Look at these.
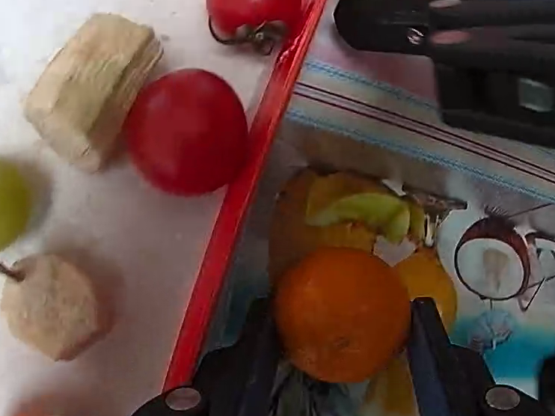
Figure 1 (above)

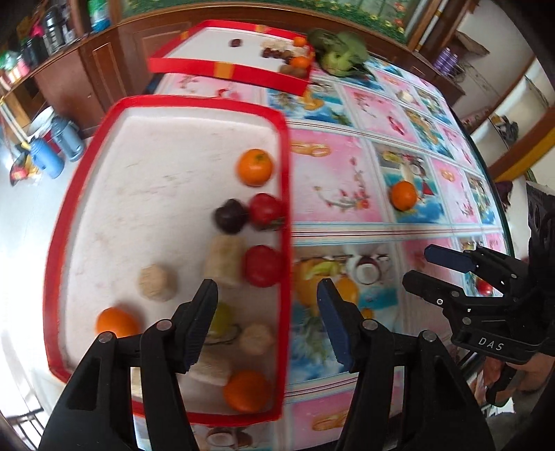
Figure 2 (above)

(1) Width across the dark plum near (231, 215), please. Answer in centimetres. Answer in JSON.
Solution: {"estimate_cm": 2.9}
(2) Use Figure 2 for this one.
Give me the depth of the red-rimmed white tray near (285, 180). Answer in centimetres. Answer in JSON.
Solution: {"estimate_cm": 19.0}
